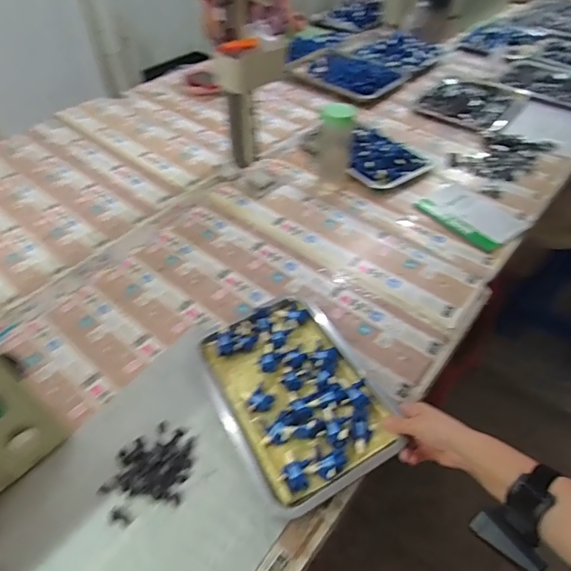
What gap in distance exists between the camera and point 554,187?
3.226 feet

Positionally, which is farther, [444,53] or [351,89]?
[444,53]

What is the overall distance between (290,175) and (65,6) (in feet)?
4.579

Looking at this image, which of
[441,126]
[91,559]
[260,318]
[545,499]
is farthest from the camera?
[441,126]

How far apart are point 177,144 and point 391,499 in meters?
1.064

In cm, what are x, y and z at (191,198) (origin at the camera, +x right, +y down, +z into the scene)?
(-20.8, -19.3, 94.3)

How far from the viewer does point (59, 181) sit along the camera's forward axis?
3.272 feet

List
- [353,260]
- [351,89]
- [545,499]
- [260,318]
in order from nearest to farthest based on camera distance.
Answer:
[545,499] → [260,318] → [353,260] → [351,89]

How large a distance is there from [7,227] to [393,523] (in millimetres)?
1139

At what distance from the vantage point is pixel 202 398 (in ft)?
2.017

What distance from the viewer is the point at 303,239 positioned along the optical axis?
85.7cm

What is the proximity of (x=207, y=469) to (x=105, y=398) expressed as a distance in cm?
19.4

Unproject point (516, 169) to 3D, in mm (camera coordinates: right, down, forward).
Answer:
(551, -277, 1013)

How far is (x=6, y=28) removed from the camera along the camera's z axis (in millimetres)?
1638

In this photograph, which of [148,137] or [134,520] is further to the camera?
[148,137]

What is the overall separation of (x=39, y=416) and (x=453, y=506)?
3.164ft

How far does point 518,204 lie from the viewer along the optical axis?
0.944 metres

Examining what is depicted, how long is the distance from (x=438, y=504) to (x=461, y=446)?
0.702 metres

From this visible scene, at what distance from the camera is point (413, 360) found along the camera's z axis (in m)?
0.660

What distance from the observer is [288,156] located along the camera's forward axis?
1.063 meters

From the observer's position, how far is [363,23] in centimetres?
161.9

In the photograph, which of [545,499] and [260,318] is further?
[260,318]

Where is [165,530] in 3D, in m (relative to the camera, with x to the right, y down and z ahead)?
(-0.143, 0.292, 0.508)
